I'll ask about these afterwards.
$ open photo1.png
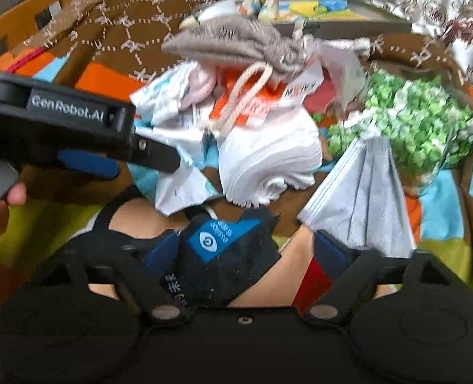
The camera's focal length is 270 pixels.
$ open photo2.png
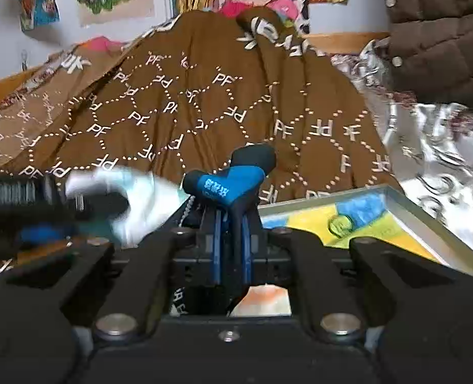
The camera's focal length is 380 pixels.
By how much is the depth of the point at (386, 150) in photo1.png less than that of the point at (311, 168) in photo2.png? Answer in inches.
15.5
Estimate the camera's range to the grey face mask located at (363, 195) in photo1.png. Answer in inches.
6.9
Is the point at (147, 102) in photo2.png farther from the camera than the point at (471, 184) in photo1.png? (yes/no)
yes
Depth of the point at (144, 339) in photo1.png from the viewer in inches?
2.0
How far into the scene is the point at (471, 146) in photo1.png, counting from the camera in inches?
7.0
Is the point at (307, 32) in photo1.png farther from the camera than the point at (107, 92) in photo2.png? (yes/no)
no
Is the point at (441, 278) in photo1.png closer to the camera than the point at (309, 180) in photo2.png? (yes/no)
yes
